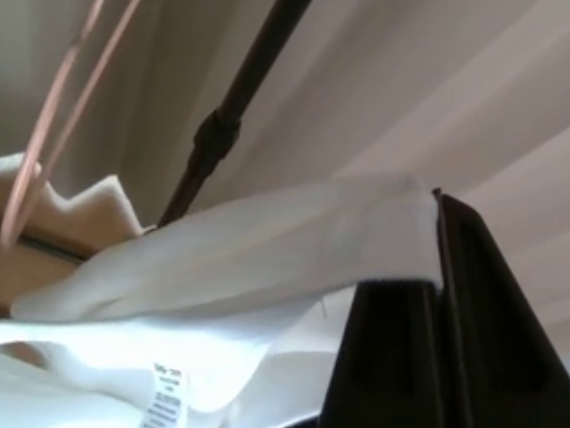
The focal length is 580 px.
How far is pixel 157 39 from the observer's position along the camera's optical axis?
2.777 feet

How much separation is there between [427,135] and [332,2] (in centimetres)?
22.4

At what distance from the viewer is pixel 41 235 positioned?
1.266m

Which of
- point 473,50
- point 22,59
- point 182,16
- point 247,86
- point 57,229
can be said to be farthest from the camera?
point 57,229

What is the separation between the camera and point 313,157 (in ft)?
3.014

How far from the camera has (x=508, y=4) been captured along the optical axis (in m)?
0.554

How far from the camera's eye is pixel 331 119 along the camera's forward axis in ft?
2.757

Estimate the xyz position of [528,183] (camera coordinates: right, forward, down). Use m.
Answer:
(0.348, 0.789, -0.044)

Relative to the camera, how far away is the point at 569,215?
2.720 feet

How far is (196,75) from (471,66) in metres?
0.375

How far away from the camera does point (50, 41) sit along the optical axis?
832 millimetres

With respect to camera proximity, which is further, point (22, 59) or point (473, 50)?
point (22, 59)

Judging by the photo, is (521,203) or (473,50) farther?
(521,203)

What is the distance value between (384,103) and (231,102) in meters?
0.325

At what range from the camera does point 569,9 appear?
540mm

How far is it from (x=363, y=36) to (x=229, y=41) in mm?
161

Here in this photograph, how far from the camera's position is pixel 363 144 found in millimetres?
821

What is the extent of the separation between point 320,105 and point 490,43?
0.297 metres

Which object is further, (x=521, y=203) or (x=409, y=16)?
(x=521, y=203)

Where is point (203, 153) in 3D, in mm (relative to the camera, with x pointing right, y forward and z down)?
(-71, 550, -54)

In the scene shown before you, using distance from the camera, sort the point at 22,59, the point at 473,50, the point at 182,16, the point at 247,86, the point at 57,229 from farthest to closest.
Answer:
the point at 57,229
the point at 22,59
the point at 182,16
the point at 473,50
the point at 247,86

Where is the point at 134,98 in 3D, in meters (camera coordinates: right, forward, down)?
(-0.239, 1.007, -0.187)

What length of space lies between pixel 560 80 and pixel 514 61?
0.059 meters
